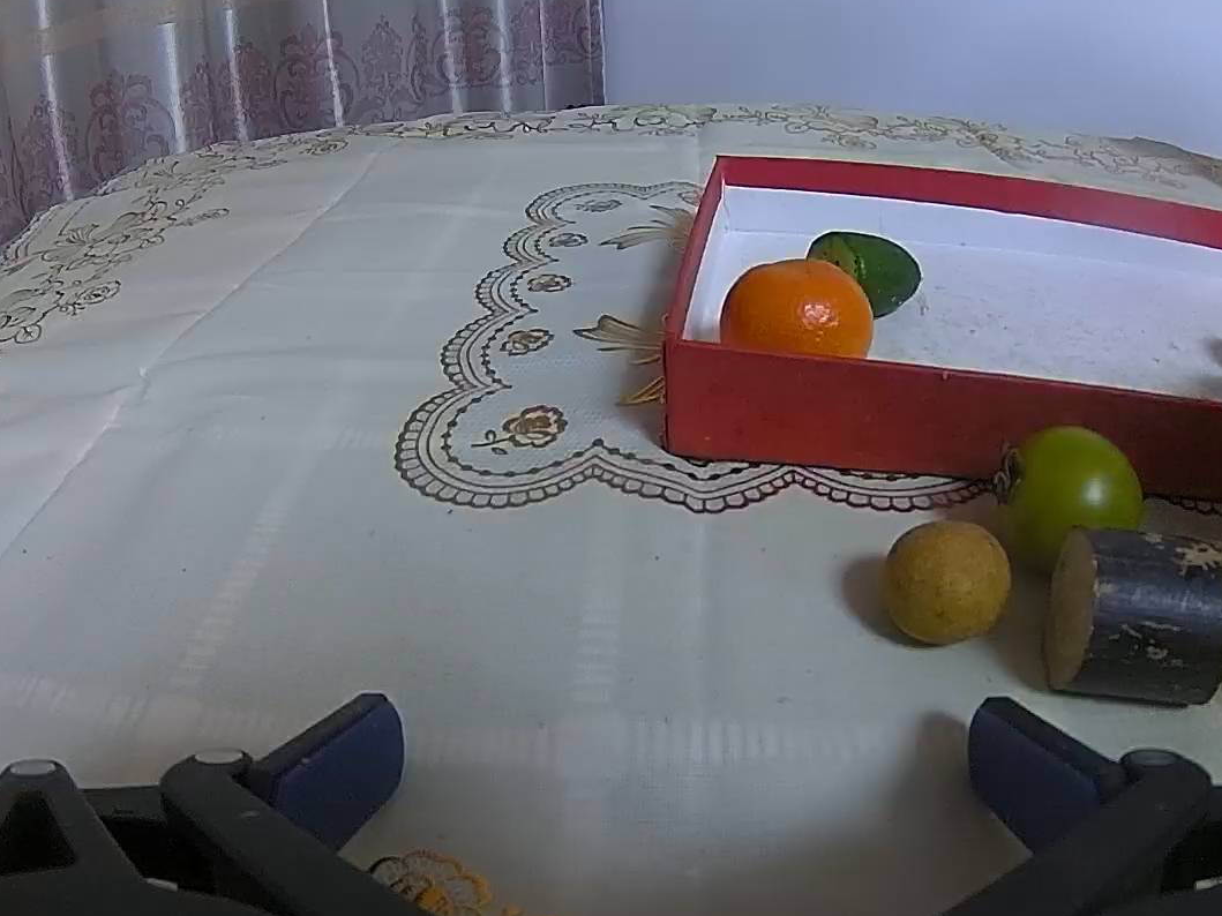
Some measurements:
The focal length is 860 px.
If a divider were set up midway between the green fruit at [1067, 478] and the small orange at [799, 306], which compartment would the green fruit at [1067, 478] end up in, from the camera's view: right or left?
right
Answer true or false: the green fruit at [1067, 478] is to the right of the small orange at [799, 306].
true
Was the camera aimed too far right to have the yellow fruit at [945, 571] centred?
no
